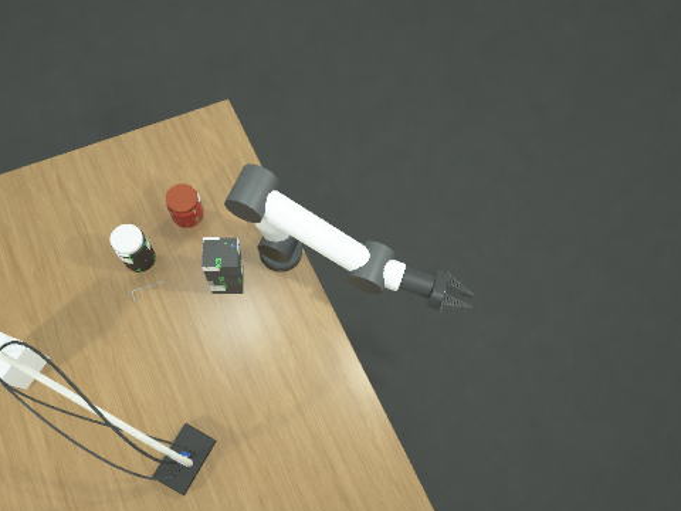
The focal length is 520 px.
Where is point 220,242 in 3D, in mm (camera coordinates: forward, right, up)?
(1113, -255, 28)

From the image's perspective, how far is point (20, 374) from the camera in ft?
3.58

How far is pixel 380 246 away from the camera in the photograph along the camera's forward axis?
114.8 centimetres

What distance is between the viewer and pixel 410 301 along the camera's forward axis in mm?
2015

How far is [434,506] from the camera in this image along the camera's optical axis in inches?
69.38

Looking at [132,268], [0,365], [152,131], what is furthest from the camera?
[152,131]

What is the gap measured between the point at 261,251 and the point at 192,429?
0.43 metres

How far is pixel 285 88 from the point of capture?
2.29 meters

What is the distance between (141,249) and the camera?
1.17m

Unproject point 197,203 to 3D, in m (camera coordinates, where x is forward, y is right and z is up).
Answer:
(1.269, -0.345, 0.125)

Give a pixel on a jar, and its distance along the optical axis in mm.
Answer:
(185,206), 1244 mm

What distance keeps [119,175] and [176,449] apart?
2.318ft

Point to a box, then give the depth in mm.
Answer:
(223,264), 1096 mm

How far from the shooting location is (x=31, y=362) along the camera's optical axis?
1.11 meters

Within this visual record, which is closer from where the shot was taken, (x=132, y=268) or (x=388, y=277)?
(x=388, y=277)

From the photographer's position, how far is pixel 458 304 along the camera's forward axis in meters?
1.13

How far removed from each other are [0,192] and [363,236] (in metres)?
1.23

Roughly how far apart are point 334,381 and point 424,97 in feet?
5.12
